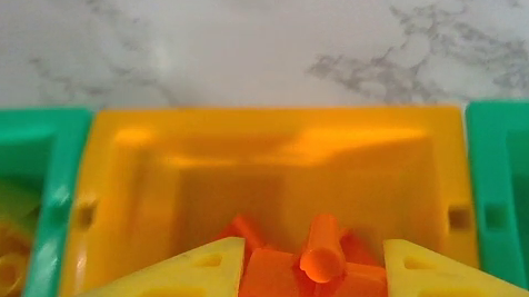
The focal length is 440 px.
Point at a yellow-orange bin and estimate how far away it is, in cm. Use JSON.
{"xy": [168, 175], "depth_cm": 17.8}
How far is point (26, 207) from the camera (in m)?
0.19
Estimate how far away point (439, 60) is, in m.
0.22
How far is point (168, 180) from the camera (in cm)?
18.0
